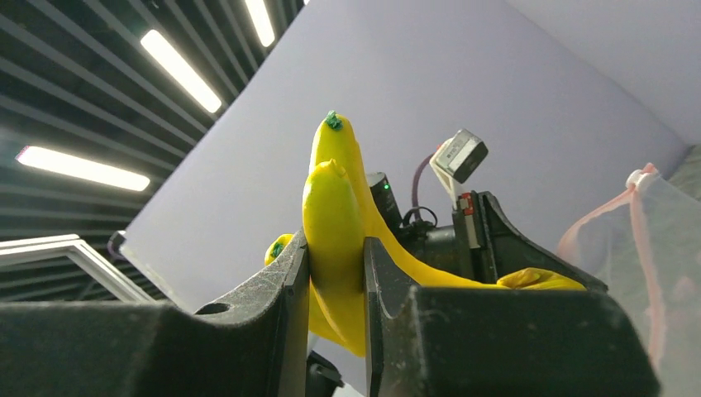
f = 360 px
Depth estimate for the surface at column 537, row 279, please. (in metres) Reply in plain English.
Answer:
From the lens, the surface at column 537, row 279 is about 0.29 m away.
the depth at the surface at column 357, row 301, in metres? Reply in plain English.
Answer:
The distance from the camera to the surface at column 357, row 301 comes out to 0.15 m.
I'm wondering how far the surface at column 537, row 279 is from the surface at column 357, row 301. (in metres) Reply in plain English.
Answer:
The real-world distance between the surface at column 357, row 301 and the surface at column 537, row 279 is approximately 0.21 m.
What's the z-distance of the surface at column 329, row 21 from the camera, in metres? Reply in plain English.
Answer:
Along the camera's viewing axis, the surface at column 329, row 21 is 0.81 m out.
For this photo, is the surface at column 88, row 223 or the surface at column 83, row 62 closer to the camera? Reply in plain English.
Answer:
Comparing how far the surface at column 88, row 223 and the surface at column 83, row 62 are from the camera, the nearer is the surface at column 83, row 62.
How far away does the surface at column 197, row 81 sit from the point where this was shot, in metres? Reply in plain English.
Answer:
Relative to the camera, the surface at column 197, row 81 sits at a depth of 2.63 m.
How much distance separates the camera from the surface at column 12, row 136, in metres? Reply in plain English.
Answer:
The z-distance from the camera to the surface at column 12, row 136 is 1.86 m.
